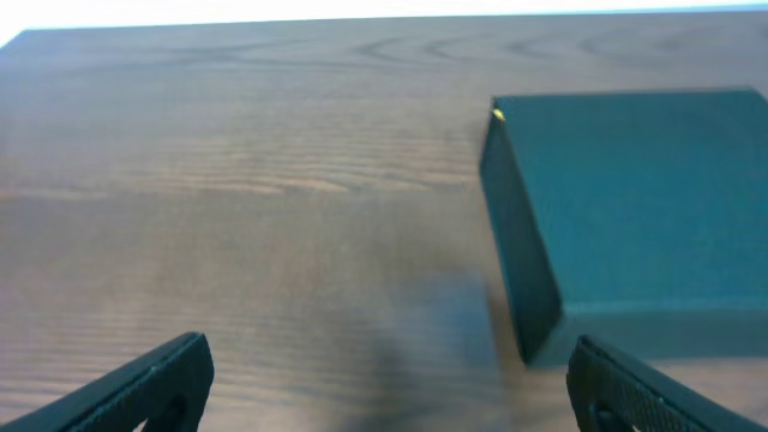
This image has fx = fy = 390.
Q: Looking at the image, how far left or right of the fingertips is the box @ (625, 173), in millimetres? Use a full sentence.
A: For the fingers to line up with the box, the hand should shift 151 mm to the right.
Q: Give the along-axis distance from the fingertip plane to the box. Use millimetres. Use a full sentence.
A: The box lies ahead of the gripper tips, along the gripper axis, by 160 mm.
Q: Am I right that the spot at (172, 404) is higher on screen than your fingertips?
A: No.
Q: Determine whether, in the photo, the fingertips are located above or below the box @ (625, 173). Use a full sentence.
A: In the photo, the fingertips are below the box @ (625, 173).
